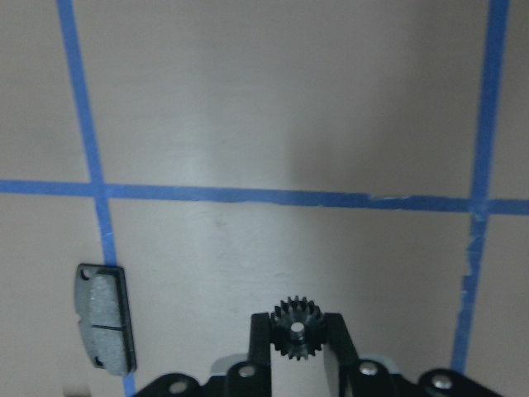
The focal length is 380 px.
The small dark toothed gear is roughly two centimetres across.
